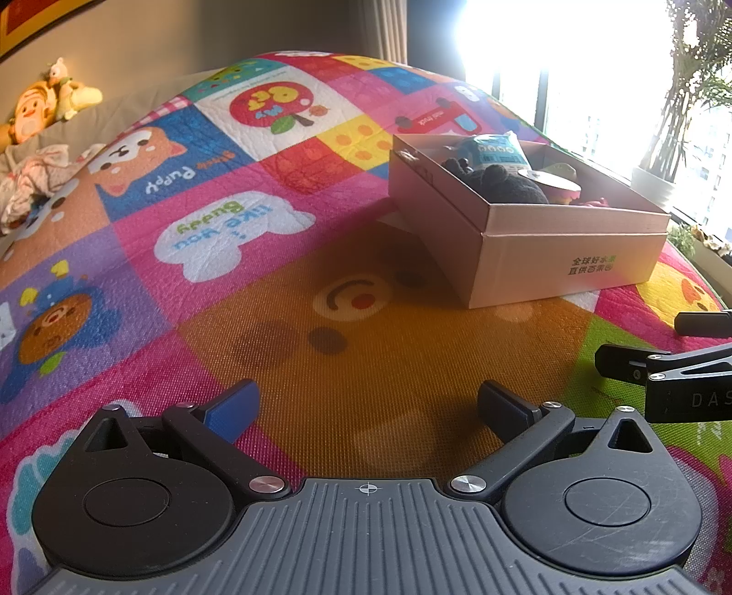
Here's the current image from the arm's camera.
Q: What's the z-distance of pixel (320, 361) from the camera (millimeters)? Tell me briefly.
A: Looking through the camera, pixel (320, 361) is about 174 millimeters away.
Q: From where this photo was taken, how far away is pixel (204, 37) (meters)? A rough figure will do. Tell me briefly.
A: Pixel (204, 37) sits 0.93 meters from the camera.
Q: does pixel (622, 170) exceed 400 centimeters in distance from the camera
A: no
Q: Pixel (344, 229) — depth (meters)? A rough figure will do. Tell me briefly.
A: Pixel (344, 229) has a depth from the camera of 0.29 meters.
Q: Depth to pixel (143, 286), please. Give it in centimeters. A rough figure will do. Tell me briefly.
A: Pixel (143, 286) is at a depth of 23 centimeters.
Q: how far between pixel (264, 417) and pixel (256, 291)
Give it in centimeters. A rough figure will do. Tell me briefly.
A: Measured in 3D, the distance from pixel (264, 417) to pixel (256, 291) is 10 centimeters.
